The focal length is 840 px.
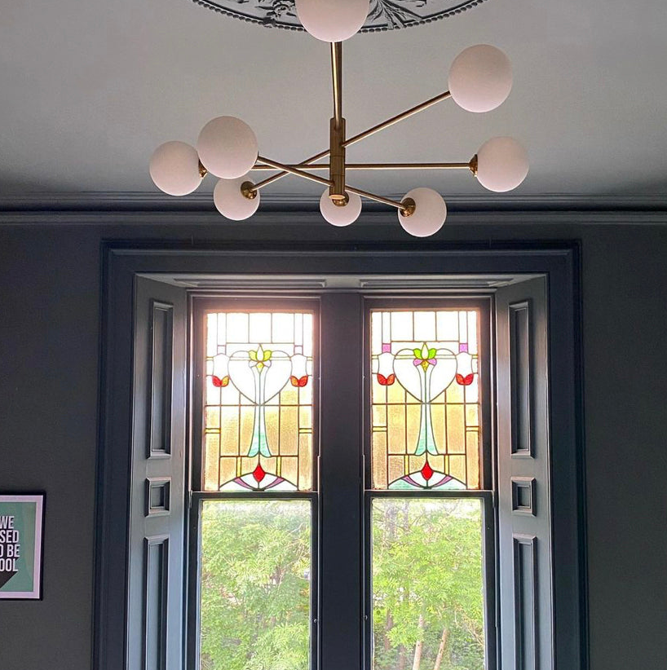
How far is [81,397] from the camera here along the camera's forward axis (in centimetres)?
372

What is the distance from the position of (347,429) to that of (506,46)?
2.23 metres

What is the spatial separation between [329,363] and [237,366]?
47 centimetres

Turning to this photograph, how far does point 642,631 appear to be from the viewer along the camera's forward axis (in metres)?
3.58

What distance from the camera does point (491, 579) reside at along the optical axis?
4.08 m

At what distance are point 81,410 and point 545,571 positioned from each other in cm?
215

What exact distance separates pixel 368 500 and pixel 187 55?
8.04 ft

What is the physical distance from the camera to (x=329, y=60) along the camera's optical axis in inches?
94.3

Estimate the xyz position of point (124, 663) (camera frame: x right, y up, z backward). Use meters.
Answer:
(-0.88, -1.38, -3.58)

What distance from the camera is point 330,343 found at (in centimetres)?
413

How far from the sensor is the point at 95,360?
147 inches

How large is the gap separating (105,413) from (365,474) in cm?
129

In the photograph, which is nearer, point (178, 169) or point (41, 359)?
point (178, 169)

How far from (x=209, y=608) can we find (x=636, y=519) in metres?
2.04

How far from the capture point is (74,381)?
3723 millimetres

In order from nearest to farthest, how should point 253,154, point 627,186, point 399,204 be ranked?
point 253,154, point 399,204, point 627,186

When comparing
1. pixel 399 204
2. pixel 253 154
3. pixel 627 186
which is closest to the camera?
pixel 253 154

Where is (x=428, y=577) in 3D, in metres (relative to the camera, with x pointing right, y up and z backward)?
(0.46, -1.18, -4.11)

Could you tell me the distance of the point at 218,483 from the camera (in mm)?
4183

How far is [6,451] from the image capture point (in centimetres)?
369

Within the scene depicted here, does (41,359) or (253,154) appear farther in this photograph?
(41,359)

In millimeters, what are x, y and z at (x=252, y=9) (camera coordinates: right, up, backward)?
(-199, 800, -2075)

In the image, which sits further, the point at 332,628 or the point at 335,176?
the point at 332,628
